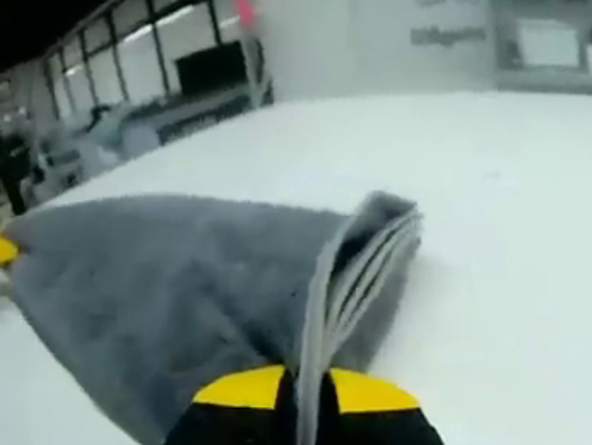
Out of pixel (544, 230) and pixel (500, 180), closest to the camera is pixel (544, 230).
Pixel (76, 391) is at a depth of seventeen centimetres.
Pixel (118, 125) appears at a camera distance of two hundred thirteen centimetres.
